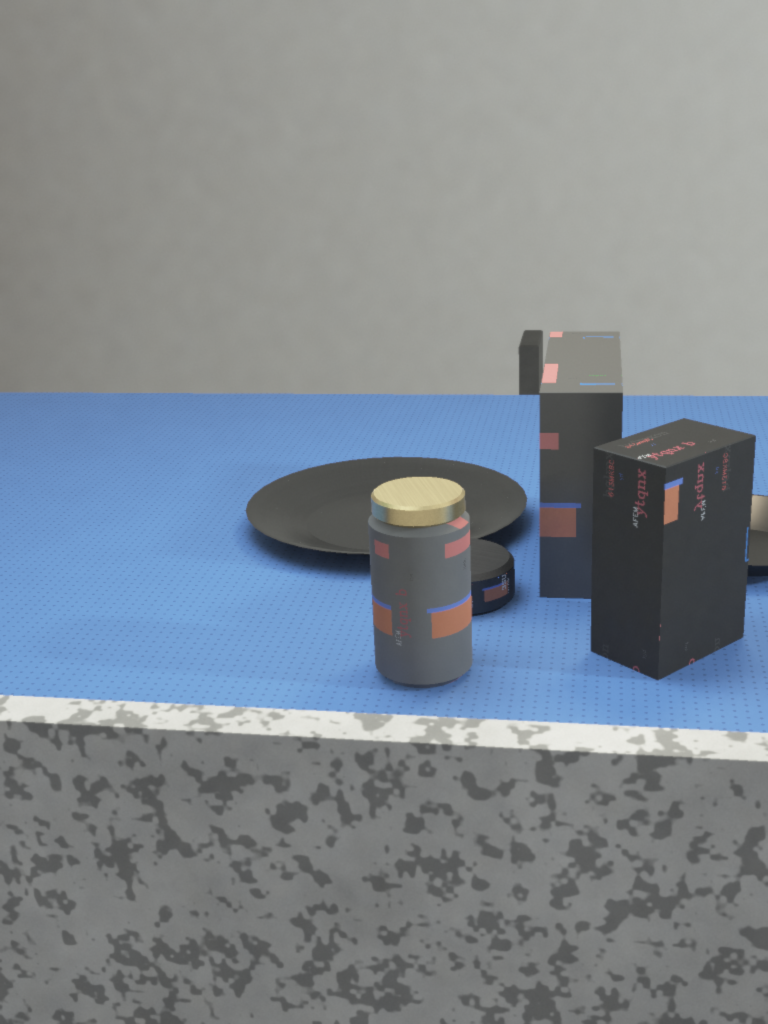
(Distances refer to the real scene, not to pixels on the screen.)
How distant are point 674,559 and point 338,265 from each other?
3013 mm

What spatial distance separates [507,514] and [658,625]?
296mm

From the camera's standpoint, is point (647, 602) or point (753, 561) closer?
point (647, 602)

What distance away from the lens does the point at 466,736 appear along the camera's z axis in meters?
0.482

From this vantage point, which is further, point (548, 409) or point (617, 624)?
point (548, 409)

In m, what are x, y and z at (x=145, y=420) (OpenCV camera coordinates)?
(-0.289, -0.111, 1.541)

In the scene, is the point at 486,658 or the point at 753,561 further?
the point at 753,561

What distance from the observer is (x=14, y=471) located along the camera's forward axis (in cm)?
137.5

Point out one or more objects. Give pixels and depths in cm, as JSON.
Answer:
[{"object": "plate", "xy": [344, 500], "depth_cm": 123.3}]

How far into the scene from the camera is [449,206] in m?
3.568

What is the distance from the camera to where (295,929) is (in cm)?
52.0

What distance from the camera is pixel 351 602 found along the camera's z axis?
1019 mm

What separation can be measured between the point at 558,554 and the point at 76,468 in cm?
60.8

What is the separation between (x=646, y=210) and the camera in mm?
3378

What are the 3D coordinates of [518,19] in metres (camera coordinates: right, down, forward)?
(0.351, -1.287, 3.329)

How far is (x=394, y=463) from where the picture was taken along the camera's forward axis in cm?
128.4

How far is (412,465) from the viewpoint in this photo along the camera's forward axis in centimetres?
127.9

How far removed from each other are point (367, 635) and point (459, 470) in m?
0.336
